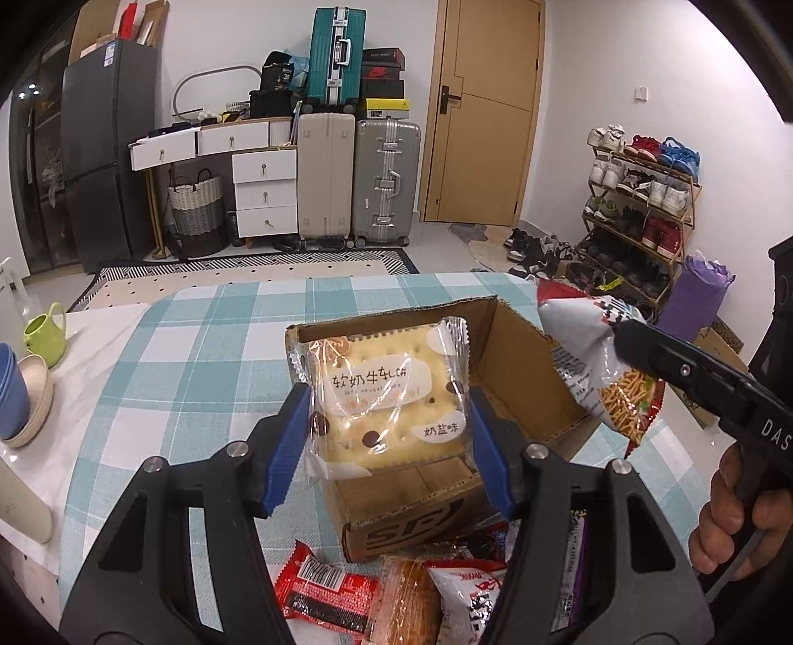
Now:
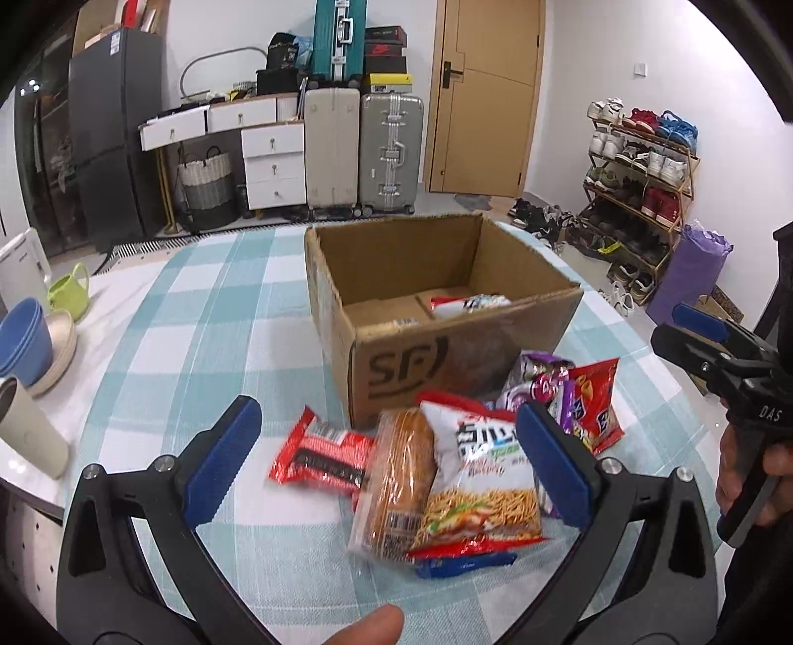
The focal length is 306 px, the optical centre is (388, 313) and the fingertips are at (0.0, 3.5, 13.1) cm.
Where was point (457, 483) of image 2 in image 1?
out of view
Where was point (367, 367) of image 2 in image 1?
[365, 538]
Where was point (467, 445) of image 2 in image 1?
[480, 621]
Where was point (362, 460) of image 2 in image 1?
[363, 608]
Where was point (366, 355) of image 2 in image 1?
[362, 533]
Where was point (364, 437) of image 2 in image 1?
[364, 579]
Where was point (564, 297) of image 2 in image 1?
[582, 428]
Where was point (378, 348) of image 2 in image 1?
[377, 527]
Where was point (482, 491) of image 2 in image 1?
out of view
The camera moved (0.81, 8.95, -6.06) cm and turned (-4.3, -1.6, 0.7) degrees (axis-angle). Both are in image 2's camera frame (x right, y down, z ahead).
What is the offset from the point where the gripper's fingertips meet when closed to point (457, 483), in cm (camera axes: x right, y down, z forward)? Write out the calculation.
Same point in image 1: out of view, so can't triangulate
Estimated depth ≈ 15.9 cm
Right of the camera ≈ 4.2 cm
Down from the camera ≈ 10.2 cm
From the fingertips = (right, down, depth) - fingertips = (4.2, 10.2, 15.9) - (0.0, 3.5, 13.1) = (4.2, 6.7, 2.8) cm
Is that point where the fingertips would close? no
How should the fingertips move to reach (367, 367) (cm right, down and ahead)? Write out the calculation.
Same point in image 1: (365, 538)
Lens distortion: too large to triangulate
Estimated depth ≈ 22.7 cm
Right of the camera = (x - centre x) · depth / focal length = (367 - 388) · 22.7 / 306 = -1.6 cm
Down from the camera = (y - centre y) · depth / focal length = (367 - 313) · 22.7 / 306 = 4.0 cm
From the fingertips = (right, down, depth) - fingertips = (-1.6, 4.0, 22.7) - (0.0, 3.5, 13.1) = (-1.6, 0.5, 9.6) cm
Is that point where the fingertips would close? no
